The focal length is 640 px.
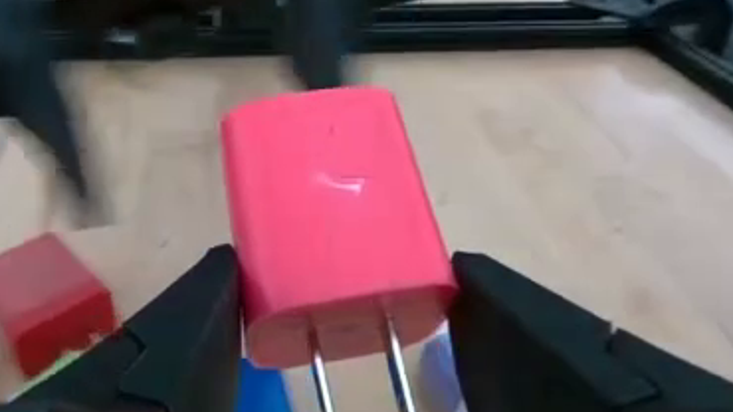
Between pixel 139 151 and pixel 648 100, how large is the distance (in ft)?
1.30

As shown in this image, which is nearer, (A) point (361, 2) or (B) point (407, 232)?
(B) point (407, 232)

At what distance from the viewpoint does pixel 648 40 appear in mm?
626

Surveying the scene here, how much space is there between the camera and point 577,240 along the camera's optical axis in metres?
0.38

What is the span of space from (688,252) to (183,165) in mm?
299

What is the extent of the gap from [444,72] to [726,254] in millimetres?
255

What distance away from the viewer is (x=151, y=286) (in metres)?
0.31

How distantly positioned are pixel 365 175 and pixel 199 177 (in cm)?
30.8

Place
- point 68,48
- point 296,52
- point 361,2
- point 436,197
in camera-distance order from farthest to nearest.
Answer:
point 68,48
point 436,197
point 361,2
point 296,52

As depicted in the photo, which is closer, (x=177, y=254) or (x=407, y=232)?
(x=407, y=232)

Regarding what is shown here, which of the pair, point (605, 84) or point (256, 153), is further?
point (605, 84)

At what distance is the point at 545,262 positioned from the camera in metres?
0.36

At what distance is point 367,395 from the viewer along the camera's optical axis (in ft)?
0.91

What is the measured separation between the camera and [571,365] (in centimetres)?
7.0

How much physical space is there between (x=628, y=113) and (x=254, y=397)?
38.5cm

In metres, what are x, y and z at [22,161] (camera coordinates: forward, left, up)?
(0.390, 0.224, 0.028)

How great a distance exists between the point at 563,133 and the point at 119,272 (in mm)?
322

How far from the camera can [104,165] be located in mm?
395

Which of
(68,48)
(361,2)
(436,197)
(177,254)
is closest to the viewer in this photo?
(361,2)

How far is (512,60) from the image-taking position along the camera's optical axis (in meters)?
0.58

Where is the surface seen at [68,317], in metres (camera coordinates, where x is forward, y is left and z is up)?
(0.262, 0.127, -0.048)

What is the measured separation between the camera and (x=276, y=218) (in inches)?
3.93

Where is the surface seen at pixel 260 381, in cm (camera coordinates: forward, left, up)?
(25.6, 4.3, -6.9)
